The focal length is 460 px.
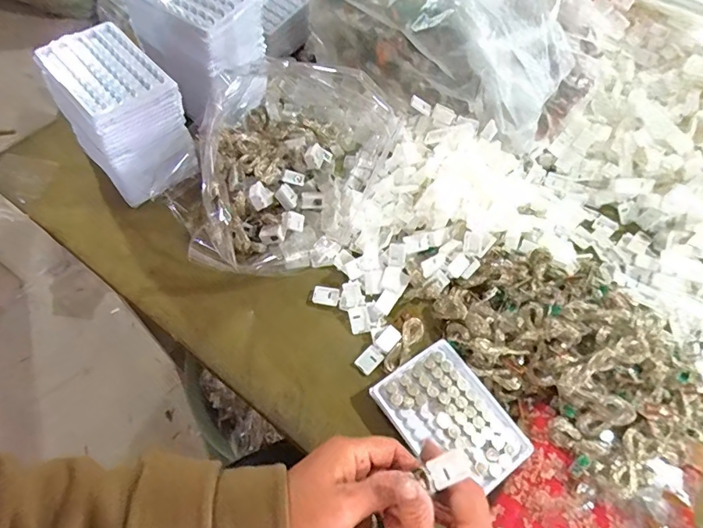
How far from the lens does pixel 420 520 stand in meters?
0.301

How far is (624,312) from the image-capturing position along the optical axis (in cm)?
43.7

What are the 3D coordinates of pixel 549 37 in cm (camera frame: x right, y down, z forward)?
(21.8, -24.9, 51.0)

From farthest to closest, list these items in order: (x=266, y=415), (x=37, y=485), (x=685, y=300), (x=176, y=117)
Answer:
(x=685, y=300) > (x=176, y=117) > (x=266, y=415) > (x=37, y=485)

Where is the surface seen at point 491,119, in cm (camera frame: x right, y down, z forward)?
(16.3, -16.9, 53.7)

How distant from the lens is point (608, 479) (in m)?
0.407

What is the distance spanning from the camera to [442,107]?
54.9cm

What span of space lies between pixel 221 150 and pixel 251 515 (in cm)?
34.7

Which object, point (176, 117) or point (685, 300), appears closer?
point (176, 117)

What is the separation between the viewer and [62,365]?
1.085 metres

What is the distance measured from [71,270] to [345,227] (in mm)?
934

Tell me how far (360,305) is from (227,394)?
1.788 feet

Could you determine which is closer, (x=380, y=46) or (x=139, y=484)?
(x=139, y=484)

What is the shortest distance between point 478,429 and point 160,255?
364 millimetres

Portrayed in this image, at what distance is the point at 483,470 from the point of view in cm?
40.8

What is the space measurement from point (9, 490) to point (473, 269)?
436 mm

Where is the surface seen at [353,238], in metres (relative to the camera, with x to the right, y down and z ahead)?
(0.002, -0.029, 0.518)

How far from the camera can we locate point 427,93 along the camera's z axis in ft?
1.900

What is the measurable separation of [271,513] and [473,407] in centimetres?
21.5

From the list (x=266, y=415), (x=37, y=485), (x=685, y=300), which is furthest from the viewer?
(x=685, y=300)

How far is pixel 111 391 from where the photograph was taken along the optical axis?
108.1 centimetres

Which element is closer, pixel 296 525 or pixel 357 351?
pixel 296 525

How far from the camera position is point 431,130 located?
0.541m
